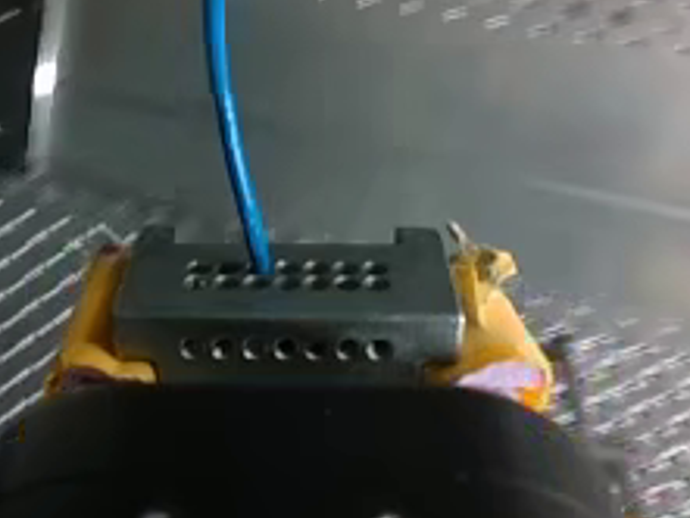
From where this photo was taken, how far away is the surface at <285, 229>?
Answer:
48.8 cm.
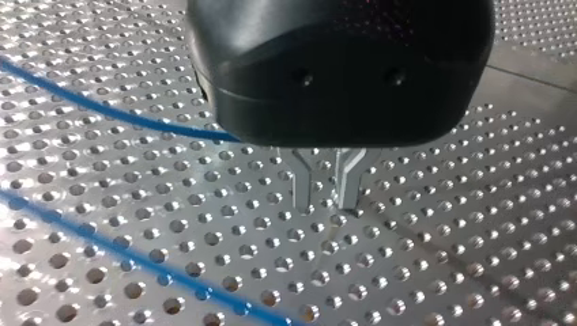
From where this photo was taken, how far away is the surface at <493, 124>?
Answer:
33.1 cm.
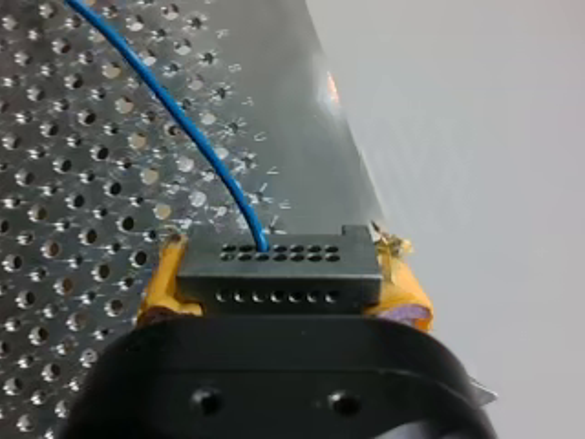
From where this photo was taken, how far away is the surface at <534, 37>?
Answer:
35.5 cm.
